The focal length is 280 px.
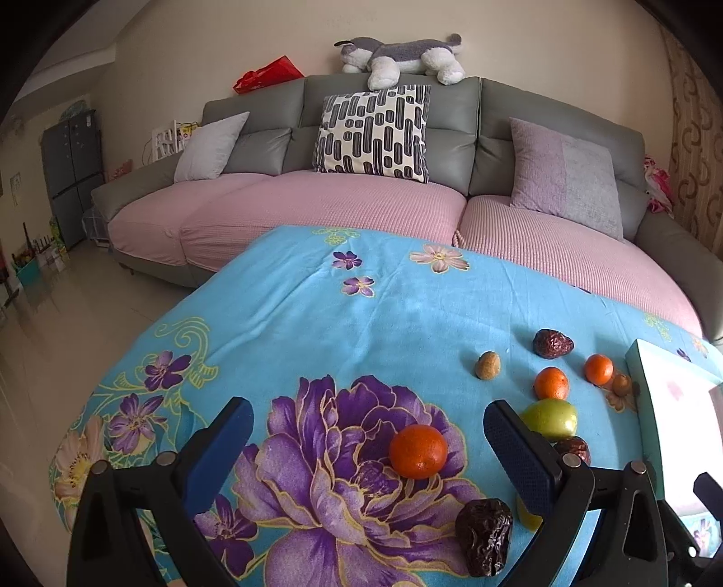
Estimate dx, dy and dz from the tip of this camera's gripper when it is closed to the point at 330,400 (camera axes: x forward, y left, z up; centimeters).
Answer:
(8.2, 2.8, -3.0)

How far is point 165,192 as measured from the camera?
93.6 centimetres

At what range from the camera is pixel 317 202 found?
60.3 centimetres

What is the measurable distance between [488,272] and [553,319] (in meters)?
0.12

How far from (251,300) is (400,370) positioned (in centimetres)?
18.8

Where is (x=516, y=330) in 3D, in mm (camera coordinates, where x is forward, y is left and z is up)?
(284, -172, -14)

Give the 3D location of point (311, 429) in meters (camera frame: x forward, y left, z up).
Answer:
(0.193, 0.041, -0.083)

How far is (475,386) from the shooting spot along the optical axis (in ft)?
0.75

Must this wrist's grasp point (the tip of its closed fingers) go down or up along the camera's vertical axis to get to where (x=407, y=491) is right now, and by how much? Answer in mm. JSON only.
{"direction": "down", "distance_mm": 83}

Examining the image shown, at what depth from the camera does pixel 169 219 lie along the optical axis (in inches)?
28.64

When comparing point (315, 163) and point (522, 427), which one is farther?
point (315, 163)

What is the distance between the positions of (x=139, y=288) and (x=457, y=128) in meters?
1.62

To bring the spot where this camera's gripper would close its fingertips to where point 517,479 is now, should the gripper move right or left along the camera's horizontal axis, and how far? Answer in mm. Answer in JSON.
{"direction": "right", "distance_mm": 53}

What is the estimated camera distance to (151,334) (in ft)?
0.81

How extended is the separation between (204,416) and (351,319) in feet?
0.56

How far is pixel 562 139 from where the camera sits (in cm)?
59.1

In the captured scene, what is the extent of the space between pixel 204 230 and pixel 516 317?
2.504 ft

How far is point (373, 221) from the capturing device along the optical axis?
0.53m

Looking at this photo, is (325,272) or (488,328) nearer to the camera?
(488,328)

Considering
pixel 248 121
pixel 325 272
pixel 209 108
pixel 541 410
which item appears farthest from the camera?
pixel 209 108

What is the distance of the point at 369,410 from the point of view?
0.21 meters

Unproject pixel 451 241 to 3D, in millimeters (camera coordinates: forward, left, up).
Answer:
(535, -175, 158)

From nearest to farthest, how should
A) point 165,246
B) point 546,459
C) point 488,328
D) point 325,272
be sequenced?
point 546,459
point 488,328
point 325,272
point 165,246

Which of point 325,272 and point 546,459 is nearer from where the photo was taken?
point 546,459

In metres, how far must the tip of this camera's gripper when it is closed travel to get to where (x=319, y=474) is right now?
0.09

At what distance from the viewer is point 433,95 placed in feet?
2.55

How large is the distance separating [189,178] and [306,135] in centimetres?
61.8
